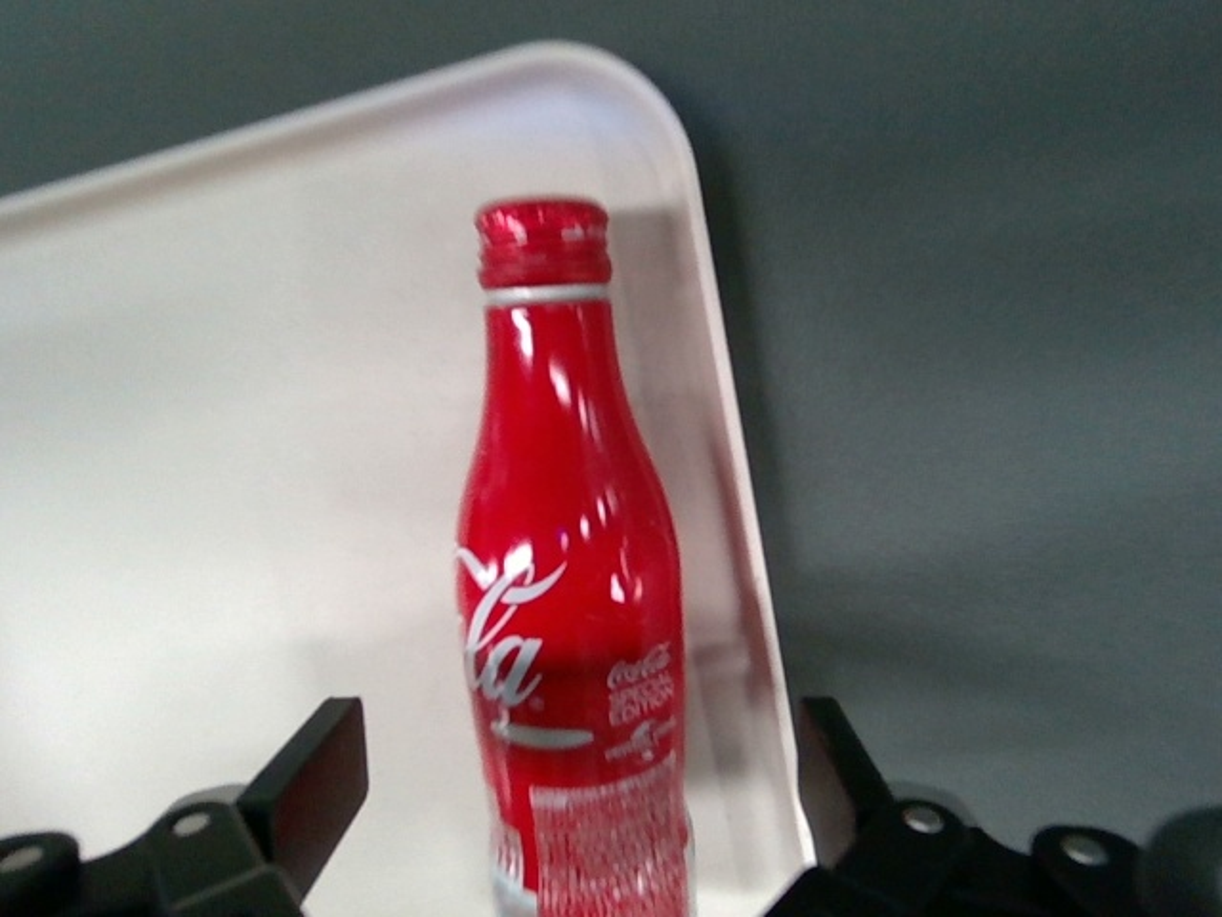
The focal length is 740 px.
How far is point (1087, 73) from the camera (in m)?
0.165
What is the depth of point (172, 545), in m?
0.229
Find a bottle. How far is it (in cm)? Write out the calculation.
Location: (569, 612)
Edges: (456, 567), (677, 553)
Size in the image = sqrt((677 - 456)**2 + (567 - 553)**2) = 221 px
Actual size ~ 5.1 cm
Depth = focal length * actual size / size in the image = 740 * 5.1 / 221 = 17.1 cm
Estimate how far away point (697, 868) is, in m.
0.218
